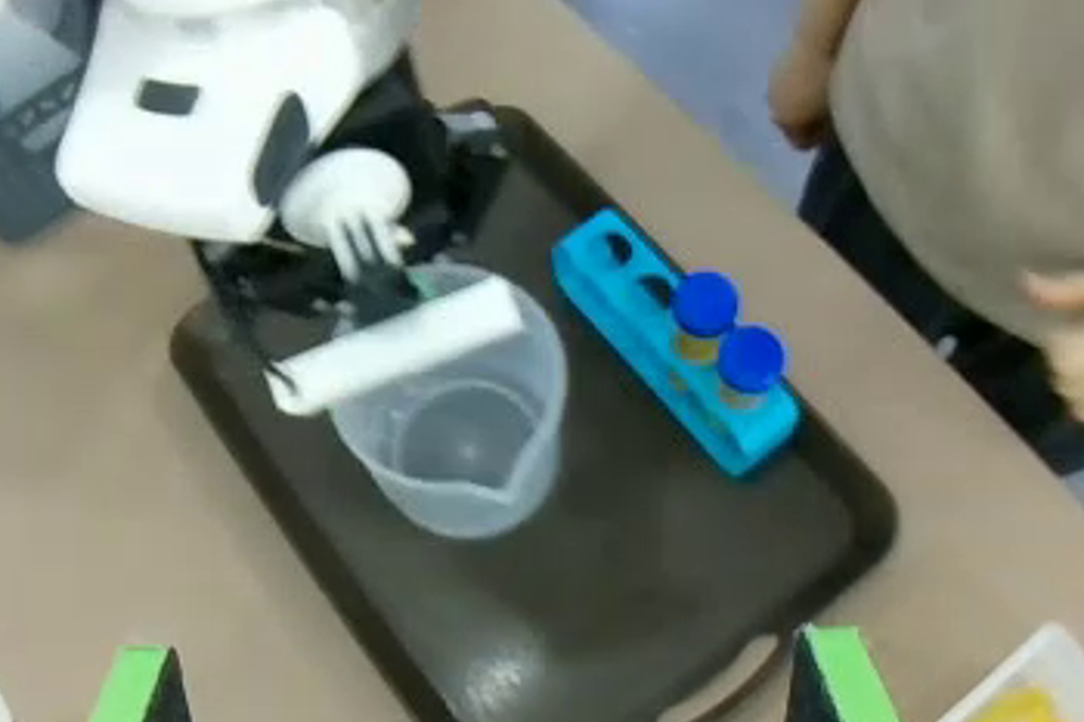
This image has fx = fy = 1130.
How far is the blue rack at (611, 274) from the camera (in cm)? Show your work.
Real span ~ 17.4 cm
Opposite edges: (575, 231), (775, 451)
Span in the image = sqrt((775 - 575)**2 + (451 - 231)**2) = 297 px
Distance = focal length * real span / span in the image = 1130 * 17.4 / 297 = 66.2 cm
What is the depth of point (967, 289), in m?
0.699
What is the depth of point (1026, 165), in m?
0.588
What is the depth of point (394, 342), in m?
0.326
